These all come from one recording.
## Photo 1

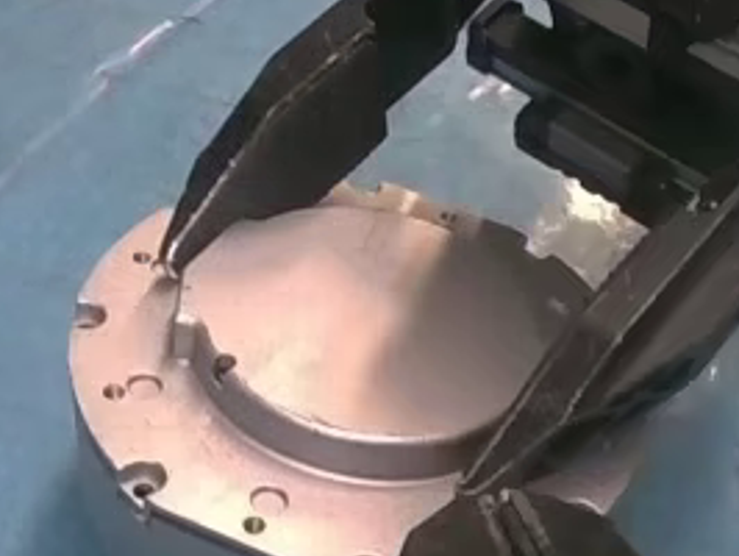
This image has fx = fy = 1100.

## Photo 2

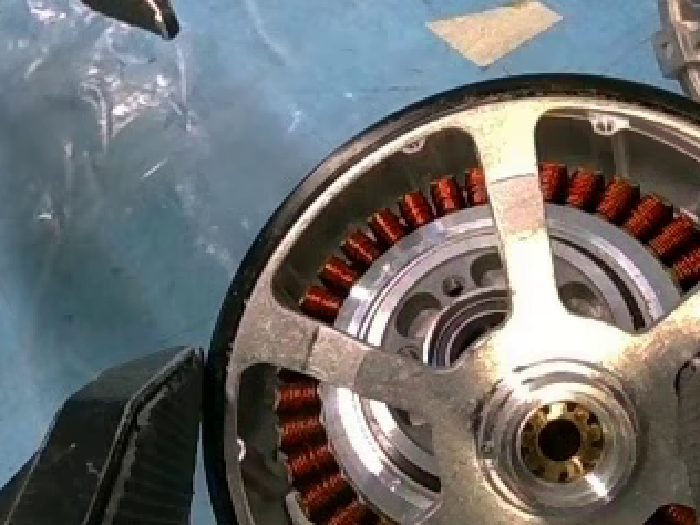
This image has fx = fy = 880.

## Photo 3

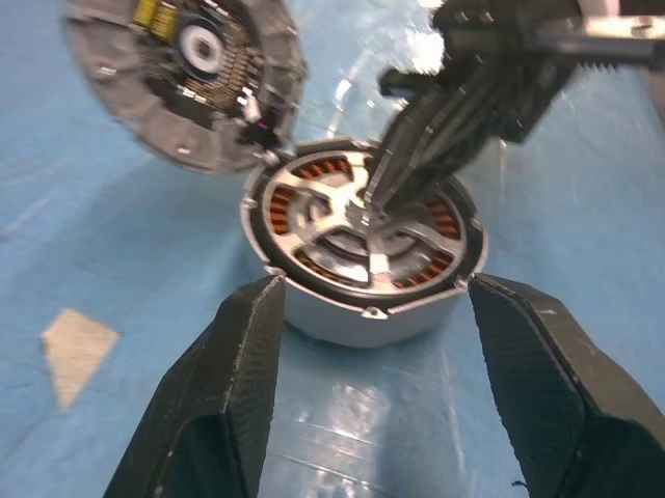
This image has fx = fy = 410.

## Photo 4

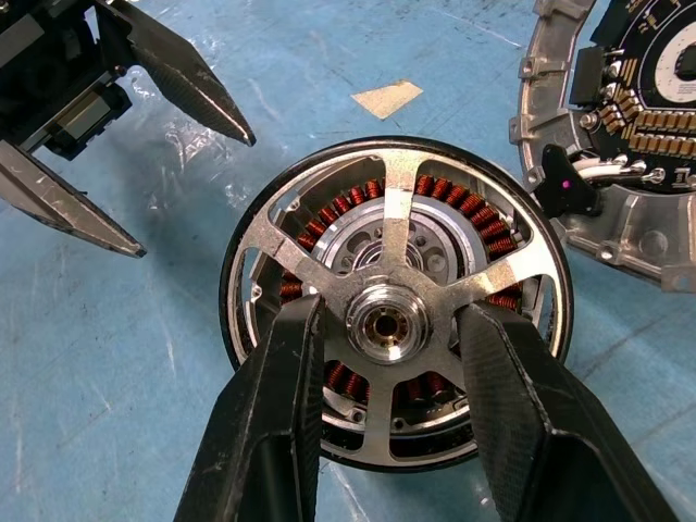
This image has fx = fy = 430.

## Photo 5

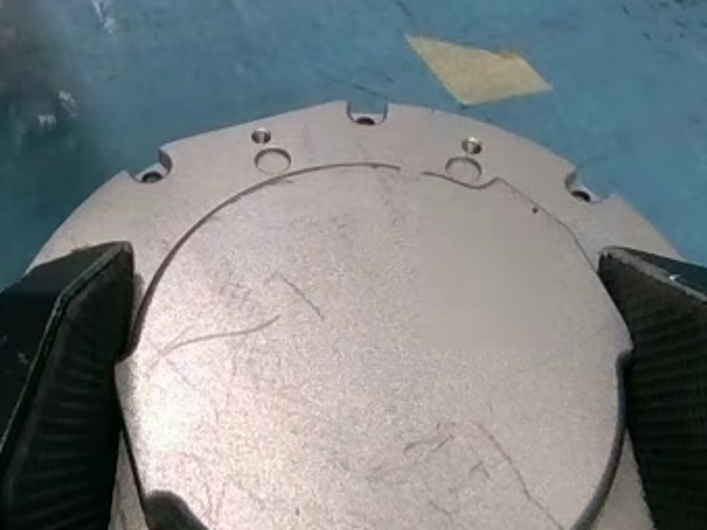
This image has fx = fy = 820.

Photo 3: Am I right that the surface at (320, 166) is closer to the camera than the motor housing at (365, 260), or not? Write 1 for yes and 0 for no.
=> 0
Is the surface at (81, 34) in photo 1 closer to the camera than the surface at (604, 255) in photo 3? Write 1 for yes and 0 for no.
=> 0
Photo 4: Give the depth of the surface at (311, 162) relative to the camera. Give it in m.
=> 0.098 meters
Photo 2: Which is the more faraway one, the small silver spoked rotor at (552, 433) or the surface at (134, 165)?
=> the surface at (134, 165)
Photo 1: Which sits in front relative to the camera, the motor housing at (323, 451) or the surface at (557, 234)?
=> the motor housing at (323, 451)
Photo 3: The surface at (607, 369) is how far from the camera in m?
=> 0.065 meters
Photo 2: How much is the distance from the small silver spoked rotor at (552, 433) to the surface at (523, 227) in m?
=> 0.024 meters
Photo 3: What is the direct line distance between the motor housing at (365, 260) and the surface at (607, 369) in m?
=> 0.087 meters
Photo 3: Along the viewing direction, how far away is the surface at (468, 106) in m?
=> 0.135 meters
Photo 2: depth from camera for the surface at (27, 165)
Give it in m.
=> 0.272 meters
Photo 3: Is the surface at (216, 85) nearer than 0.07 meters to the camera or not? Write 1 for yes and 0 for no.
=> 0
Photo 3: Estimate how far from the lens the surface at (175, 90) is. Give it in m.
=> 0.139 meters
